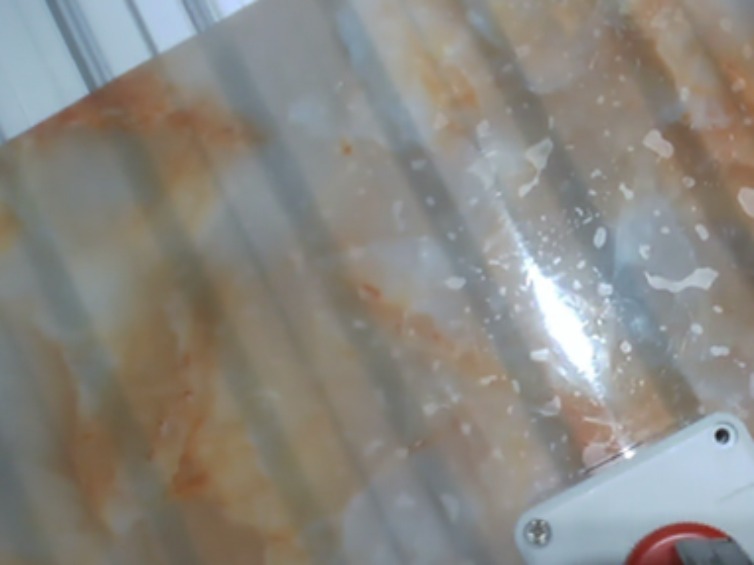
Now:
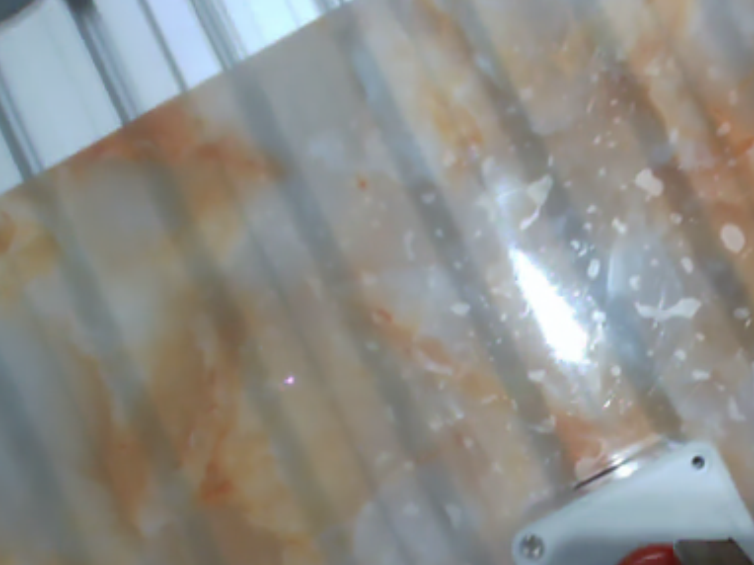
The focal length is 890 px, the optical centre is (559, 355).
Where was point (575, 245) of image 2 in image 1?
[579, 213]
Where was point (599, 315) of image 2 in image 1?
[605, 287]
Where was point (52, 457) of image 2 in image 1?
[13, 450]
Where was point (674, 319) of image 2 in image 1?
[688, 290]
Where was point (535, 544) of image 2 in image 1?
[542, 530]
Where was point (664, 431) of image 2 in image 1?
[679, 413]
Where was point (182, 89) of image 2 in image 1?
[153, 54]
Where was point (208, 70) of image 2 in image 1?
[181, 33]
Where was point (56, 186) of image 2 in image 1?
[17, 159]
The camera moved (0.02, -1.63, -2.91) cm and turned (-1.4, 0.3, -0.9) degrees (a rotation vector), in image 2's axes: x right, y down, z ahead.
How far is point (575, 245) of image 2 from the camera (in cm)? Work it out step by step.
Same point in image 1: (579, 213)
Lens distortion: small
With the camera's turn undone = (579, 213) rotated by (1.4, -0.3, 0.9) degrees = (577, 191)
Disparity in y = 191 - 245 = -54 px
Pixels from centre = 191 - 355 = -164 px
Depth = (focal length * move down - pixels from centre * move ahead) / disparity = (890 * (-1.63) - (-164) * (-2.91)) / (-54) = (-1450.7 - 477.24) / (-54) = -1927.94 / (-54) = 35.7 cm
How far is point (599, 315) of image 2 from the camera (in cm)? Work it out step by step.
Same point in image 1: (605, 287)
Lens distortion: small
With the camera's turn undone = (605, 287) rotated by (1.4, -0.3, 0.9) degrees = (602, 266)
Disparity in y = 266 - 315 = -49 px
Pixels from centre = 266 - 355 = -89 px
Depth = (focal length * move down - pixels from centre * move ahead) / disparity = (890 * (-1.63) - (-89) * (-2.91)) / (-49) = (-1450.7 - 258.99) / (-49) = -1709.69 / (-49) = 34.9 cm
